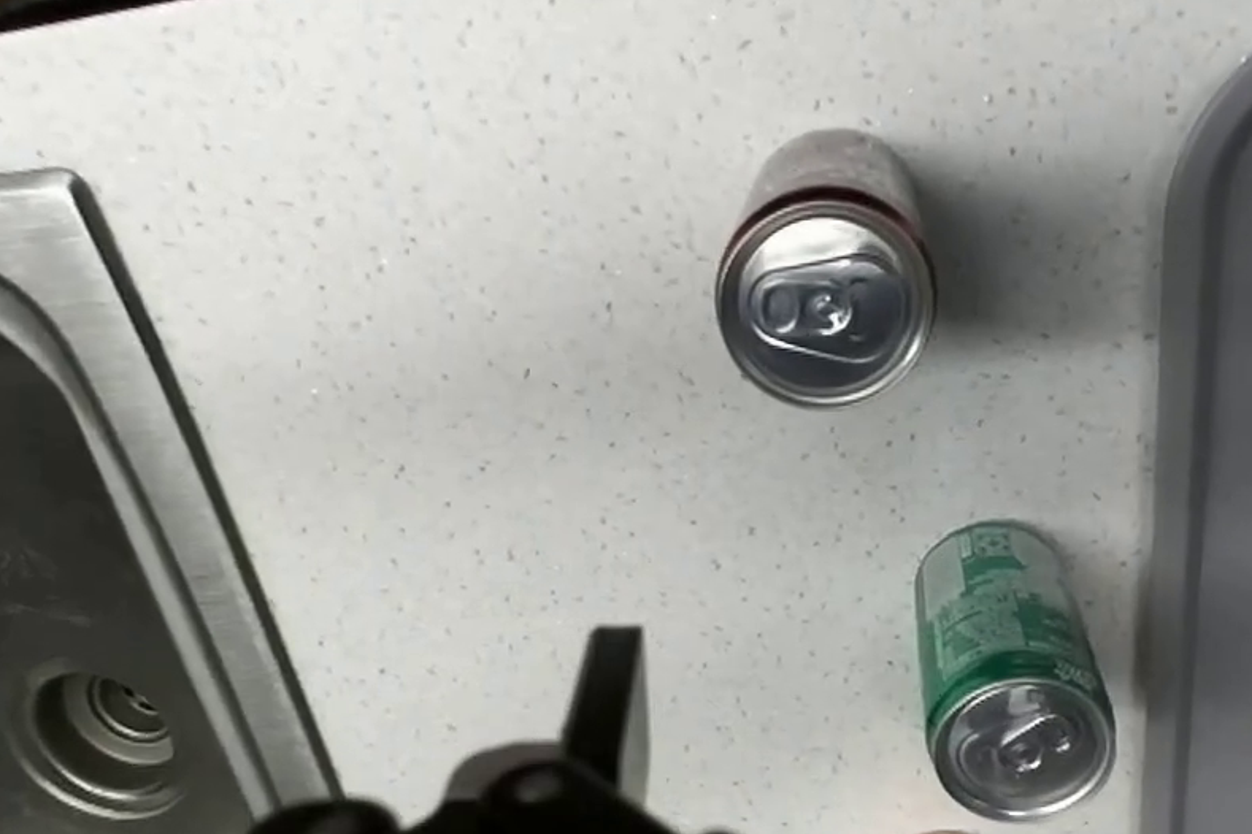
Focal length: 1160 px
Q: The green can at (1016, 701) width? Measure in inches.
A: 2.1
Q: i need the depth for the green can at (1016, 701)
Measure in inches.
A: 13.4
